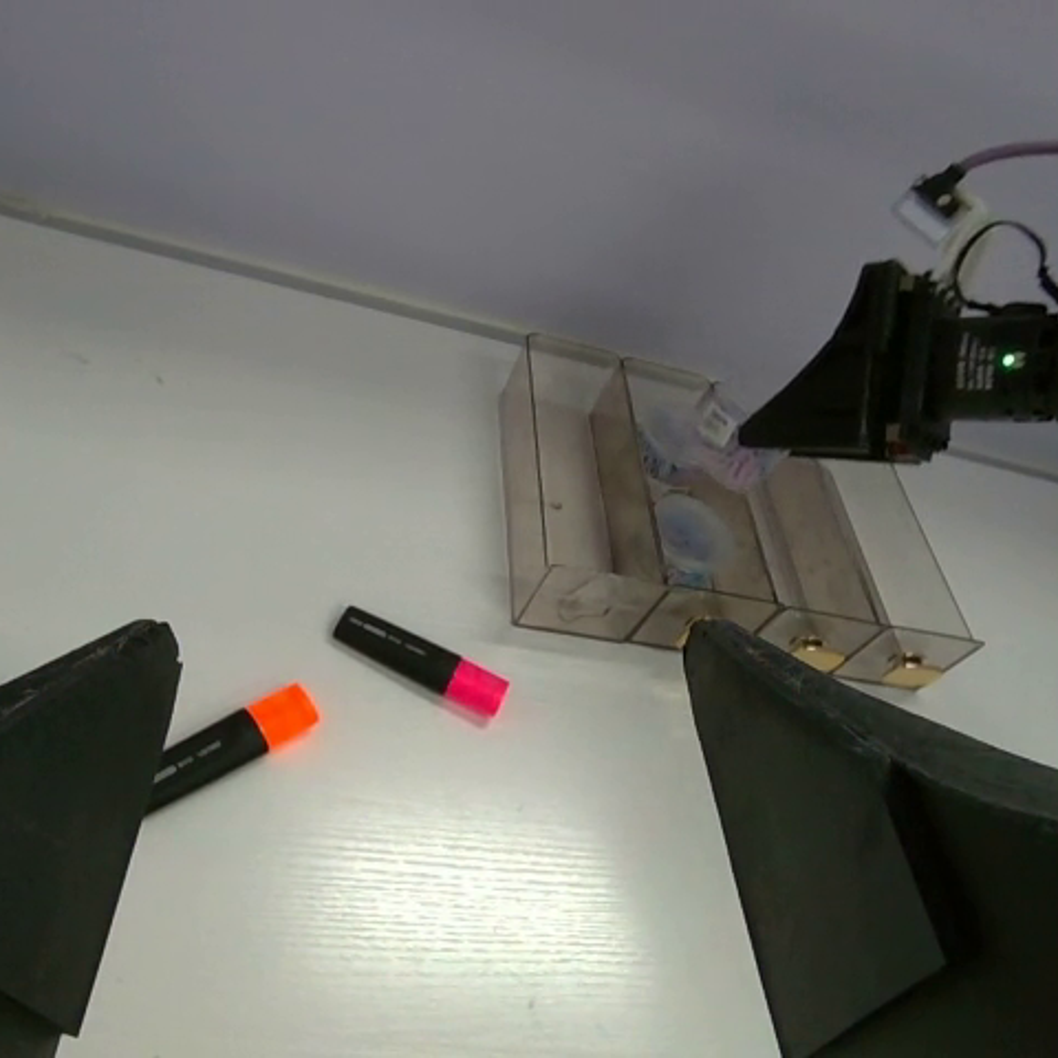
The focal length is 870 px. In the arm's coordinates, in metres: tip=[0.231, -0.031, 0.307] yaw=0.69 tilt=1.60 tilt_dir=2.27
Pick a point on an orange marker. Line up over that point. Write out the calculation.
Orange marker: pixel (272, 721)
Where the gripper would land: (244, 1021)
Offset right in the picture: about -0.009 m (as if seen from straight overhead; perspective puts the point's pixel right of the landing spot)
Offset up in the picture: about 0.134 m
Picture right, in the arm's axes = (cos(yaw), sin(yaw)) = (cos(0.69), sin(0.69)) = (0.771, 0.637)
Picture up, in the arm's axes = (-sin(yaw), cos(yaw)) = (-0.637, 0.771)
Move = offset right * picture right + offset up * picture up = -0.009 * (0.771, 0.637) + 0.134 * (-0.637, 0.771) = (-0.092, 0.098) m
Goal = tip + move = (0.231, -0.031) + (-0.092, 0.098) = (0.139, 0.067) m
Length of the move = sqrt((-0.092)^2 + 0.098^2) = 0.134 m
Lined up before the move (within 0.02 m)? 0.134 >= 0.02, so no
